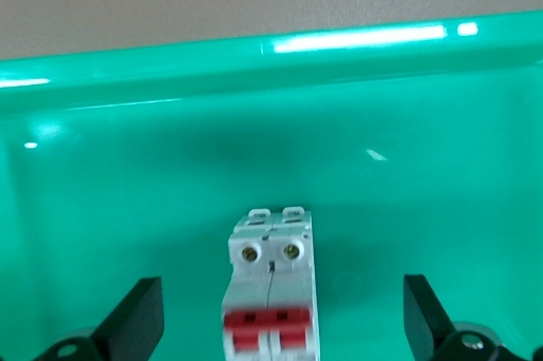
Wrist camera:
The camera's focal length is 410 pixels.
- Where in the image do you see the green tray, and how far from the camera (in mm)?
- (445,143), 209 millimetres
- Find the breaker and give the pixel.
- (270,301)
